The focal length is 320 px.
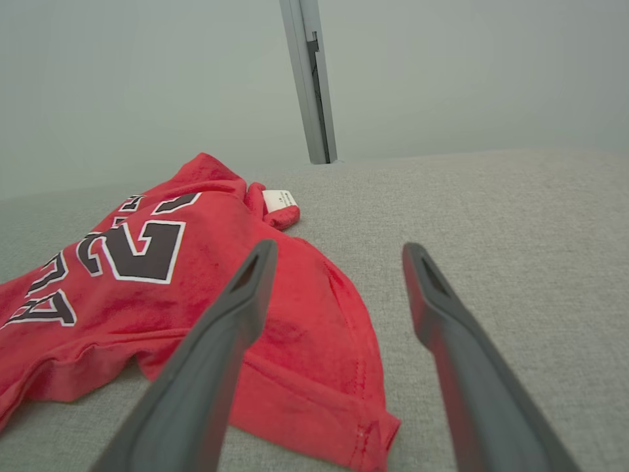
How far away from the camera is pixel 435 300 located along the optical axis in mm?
82

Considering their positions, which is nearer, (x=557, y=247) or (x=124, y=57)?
(x=557, y=247)

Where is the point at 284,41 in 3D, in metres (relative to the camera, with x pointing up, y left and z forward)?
(0.367, 0.056, 0.602)

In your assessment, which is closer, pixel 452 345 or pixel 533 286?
pixel 452 345

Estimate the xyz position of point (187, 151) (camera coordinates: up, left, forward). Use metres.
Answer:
(0.197, 0.294, 0.765)

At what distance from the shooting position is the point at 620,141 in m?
0.58

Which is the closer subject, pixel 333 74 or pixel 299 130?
pixel 333 74

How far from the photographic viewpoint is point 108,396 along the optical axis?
0.19m

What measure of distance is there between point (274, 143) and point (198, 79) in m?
0.19

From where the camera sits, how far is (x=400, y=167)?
384mm

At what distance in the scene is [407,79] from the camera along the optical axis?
60.1 cm

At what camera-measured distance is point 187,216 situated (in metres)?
0.22

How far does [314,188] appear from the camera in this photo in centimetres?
35.8

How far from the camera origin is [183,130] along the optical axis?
73.6 cm

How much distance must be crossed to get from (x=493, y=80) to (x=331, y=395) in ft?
2.15

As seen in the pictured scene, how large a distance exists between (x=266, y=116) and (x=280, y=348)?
60.9 centimetres

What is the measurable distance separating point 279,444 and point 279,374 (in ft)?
0.10

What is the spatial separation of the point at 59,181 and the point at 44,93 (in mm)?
232

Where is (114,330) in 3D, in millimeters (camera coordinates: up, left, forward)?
(-56, 118, 199)

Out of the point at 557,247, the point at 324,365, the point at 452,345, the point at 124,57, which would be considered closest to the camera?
the point at 452,345

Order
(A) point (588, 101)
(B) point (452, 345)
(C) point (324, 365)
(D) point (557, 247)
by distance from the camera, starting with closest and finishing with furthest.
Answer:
(B) point (452, 345) → (C) point (324, 365) → (D) point (557, 247) → (A) point (588, 101)

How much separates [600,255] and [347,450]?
219 millimetres

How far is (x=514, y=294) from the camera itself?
195 millimetres
